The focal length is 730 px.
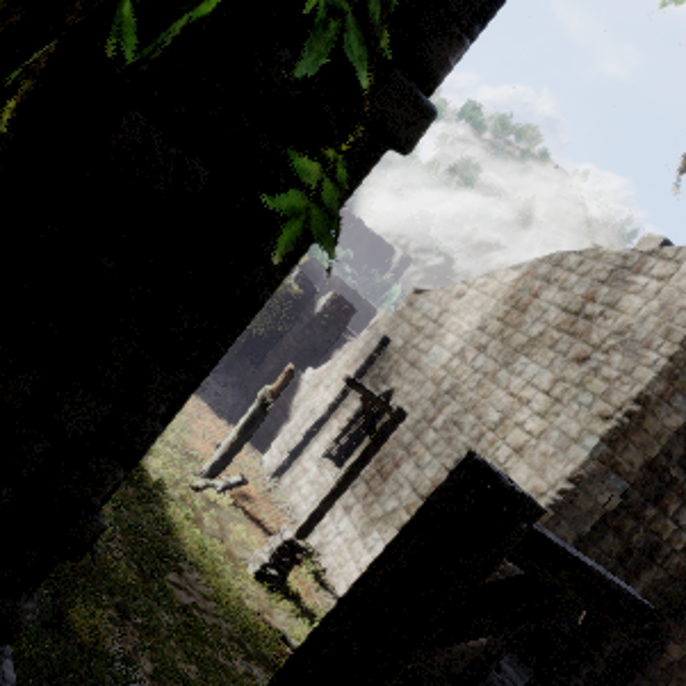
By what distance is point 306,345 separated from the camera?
94.9 feet

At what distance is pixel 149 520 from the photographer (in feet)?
46.8

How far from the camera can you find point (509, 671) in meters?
22.6

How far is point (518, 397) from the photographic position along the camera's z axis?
1828 cm

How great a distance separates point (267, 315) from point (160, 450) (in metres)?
12.6

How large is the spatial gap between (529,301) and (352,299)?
2573 centimetres

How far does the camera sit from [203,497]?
1787 centimetres

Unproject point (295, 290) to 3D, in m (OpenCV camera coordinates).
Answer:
(-2.22, -2.26, 31.25)

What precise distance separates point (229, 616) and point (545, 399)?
28.4 feet

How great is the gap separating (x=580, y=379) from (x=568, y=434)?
1578 millimetres

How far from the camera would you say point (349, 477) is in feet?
51.8

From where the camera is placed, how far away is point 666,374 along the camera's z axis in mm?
15395

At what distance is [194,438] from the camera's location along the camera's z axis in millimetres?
21760

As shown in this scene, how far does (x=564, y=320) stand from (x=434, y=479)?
495 centimetres

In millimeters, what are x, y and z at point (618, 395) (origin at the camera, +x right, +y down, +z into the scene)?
(5291, 1009, 15690)

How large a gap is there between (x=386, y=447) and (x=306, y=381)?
21.1 feet

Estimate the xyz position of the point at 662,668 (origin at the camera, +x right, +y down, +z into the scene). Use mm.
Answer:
(6822, 7169, 17898)

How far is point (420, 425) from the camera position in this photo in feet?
67.2
